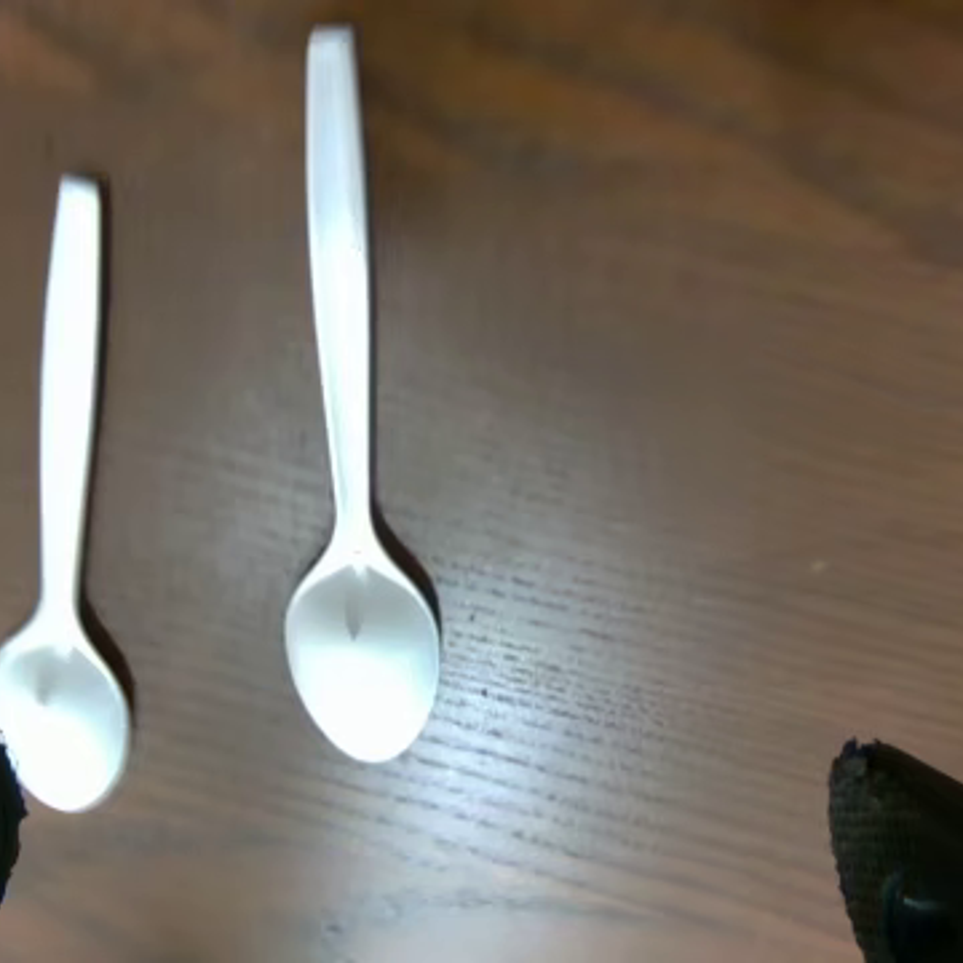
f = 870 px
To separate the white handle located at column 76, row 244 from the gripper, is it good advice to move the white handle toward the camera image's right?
no

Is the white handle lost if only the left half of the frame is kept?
no

